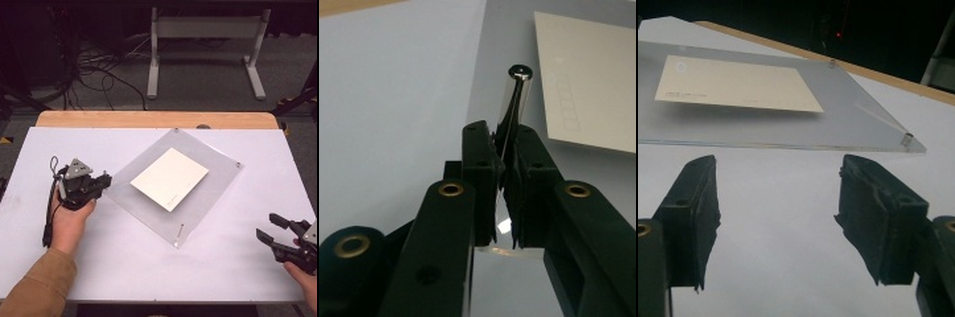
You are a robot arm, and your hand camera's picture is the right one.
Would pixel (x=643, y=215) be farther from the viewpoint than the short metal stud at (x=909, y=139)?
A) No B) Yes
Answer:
A
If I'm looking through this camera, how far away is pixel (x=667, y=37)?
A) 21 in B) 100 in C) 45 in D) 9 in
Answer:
A
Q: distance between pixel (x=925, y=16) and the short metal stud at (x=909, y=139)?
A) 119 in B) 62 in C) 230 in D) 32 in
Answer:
B
